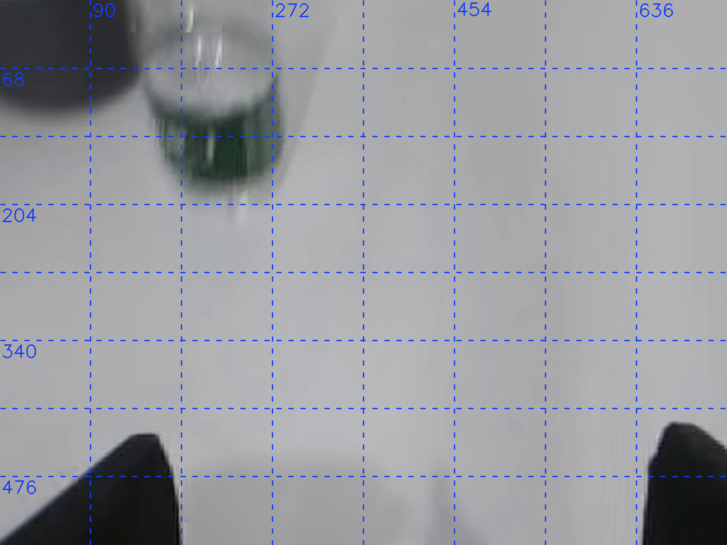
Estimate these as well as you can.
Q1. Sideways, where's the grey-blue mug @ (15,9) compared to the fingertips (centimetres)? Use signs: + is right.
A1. -16.3

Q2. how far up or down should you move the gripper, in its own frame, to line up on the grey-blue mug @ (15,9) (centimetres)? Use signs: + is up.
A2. 3.6

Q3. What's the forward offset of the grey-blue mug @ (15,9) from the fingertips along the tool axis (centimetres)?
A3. 29.8

